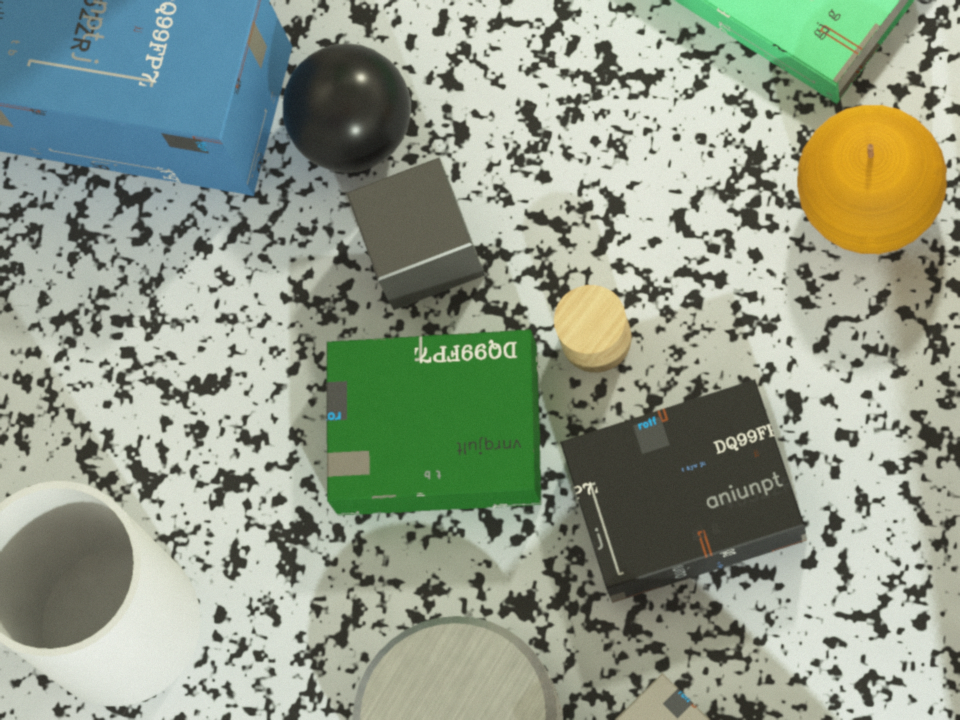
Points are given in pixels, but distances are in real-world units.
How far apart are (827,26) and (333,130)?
0.220 meters

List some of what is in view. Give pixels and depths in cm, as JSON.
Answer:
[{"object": "block", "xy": [415, 234], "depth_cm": 132.2}, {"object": "box", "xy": [433, 423], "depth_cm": 131.4}]

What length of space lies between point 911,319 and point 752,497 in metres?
0.112

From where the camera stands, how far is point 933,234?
1337mm

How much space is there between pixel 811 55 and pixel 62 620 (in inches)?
16.04

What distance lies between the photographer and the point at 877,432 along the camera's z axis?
131.4cm

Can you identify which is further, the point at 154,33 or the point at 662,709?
the point at 154,33

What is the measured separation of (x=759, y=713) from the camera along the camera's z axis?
1286 mm

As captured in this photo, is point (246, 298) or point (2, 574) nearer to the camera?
point (2, 574)

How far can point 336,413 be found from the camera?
4.333 feet

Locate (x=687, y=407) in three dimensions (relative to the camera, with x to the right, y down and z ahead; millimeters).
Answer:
(87, 20, 1300)

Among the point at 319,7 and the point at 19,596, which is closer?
the point at 19,596

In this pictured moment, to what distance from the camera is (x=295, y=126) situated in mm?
1344

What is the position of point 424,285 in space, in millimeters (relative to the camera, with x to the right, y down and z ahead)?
(-24, -32, 1344)

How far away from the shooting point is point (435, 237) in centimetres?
132.1

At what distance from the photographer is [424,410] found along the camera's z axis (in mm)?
1316

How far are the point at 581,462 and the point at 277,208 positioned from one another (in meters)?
0.192

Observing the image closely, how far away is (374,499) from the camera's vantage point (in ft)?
4.297
